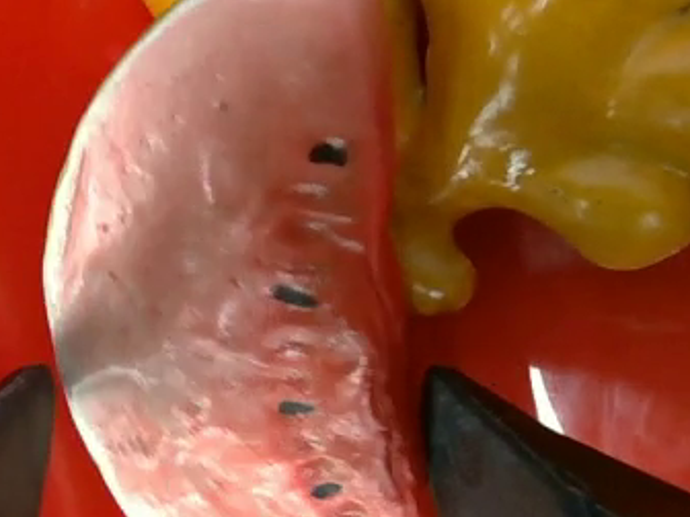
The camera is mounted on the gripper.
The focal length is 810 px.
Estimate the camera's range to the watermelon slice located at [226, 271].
114 mm
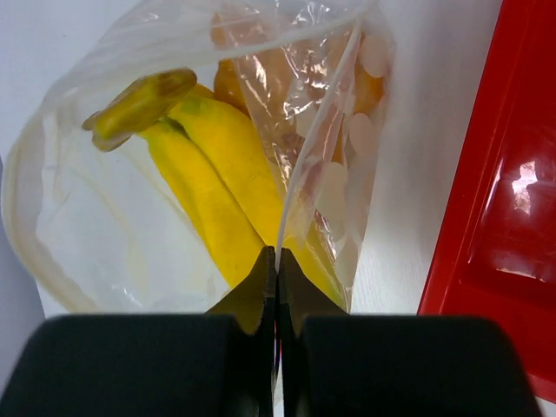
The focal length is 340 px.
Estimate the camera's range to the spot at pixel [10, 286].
622 mm
